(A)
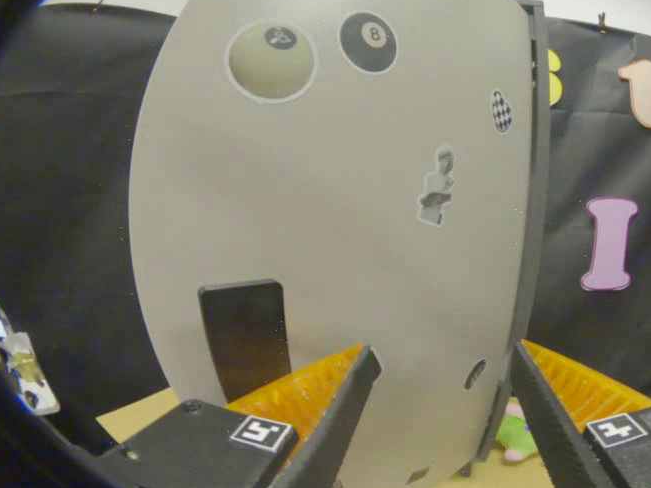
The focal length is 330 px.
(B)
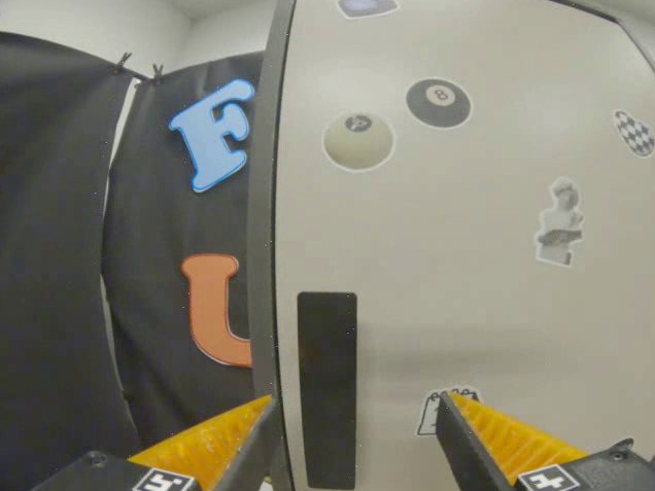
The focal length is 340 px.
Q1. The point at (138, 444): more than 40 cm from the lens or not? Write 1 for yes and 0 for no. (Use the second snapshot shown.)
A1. 1

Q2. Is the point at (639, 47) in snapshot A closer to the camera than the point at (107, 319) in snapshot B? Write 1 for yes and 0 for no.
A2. 1

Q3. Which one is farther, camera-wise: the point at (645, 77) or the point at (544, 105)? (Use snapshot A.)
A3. point at (645, 77)

